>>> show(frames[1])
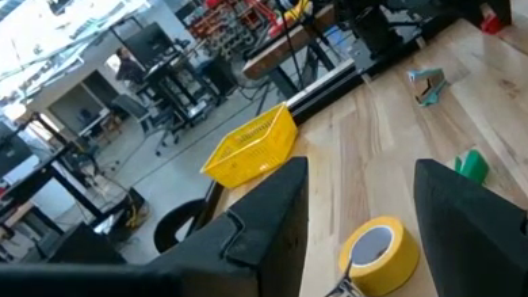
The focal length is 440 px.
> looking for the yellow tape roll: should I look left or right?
Right
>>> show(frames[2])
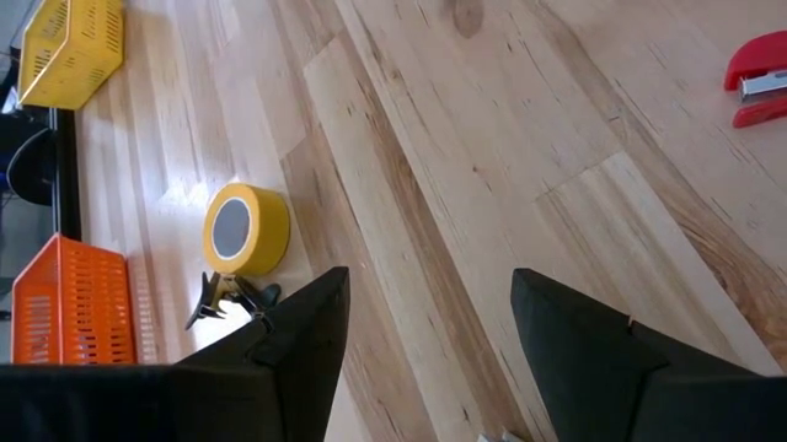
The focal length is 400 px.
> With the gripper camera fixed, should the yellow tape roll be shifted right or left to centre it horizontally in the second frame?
Right
